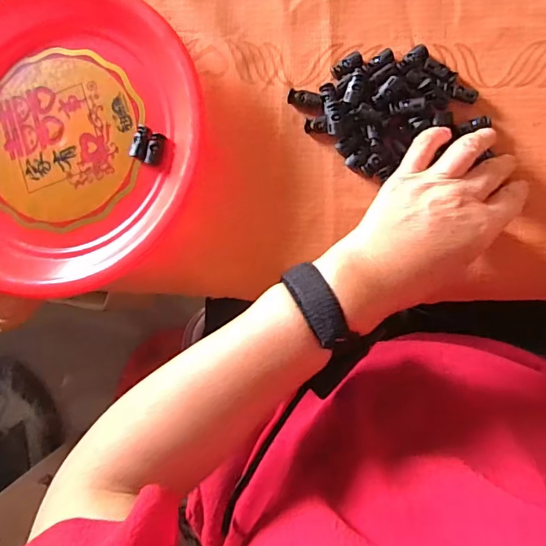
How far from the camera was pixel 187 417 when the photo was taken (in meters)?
0.30

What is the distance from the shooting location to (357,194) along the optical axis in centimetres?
38.6

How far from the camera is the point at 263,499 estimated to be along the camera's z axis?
386 millimetres

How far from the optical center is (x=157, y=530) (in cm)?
25.0

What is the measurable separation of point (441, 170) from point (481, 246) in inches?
2.26

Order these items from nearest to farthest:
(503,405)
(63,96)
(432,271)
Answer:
(432,271)
(503,405)
(63,96)

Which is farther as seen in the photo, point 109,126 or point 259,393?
point 109,126

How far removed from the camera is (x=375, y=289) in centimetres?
30.9

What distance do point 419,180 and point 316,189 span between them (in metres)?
0.09

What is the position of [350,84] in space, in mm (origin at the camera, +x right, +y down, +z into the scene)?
(63, -155, 368)

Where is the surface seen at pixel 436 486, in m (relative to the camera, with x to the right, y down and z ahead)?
(0.101, 0.128, 0.315)

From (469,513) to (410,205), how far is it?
0.613 ft

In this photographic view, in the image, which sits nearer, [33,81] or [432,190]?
[432,190]

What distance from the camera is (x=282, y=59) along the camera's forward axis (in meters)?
0.39

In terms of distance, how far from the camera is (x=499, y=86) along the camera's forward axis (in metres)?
0.37

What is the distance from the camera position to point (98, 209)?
0.39 metres

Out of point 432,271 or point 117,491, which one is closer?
point 117,491

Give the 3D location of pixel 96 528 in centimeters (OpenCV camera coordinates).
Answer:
(-8.7, 12.3, 25.7)

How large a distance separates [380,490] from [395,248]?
15.3 cm

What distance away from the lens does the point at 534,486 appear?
1.020 ft

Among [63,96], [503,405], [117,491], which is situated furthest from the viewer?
[63,96]

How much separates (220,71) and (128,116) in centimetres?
8.8

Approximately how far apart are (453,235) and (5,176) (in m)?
0.37
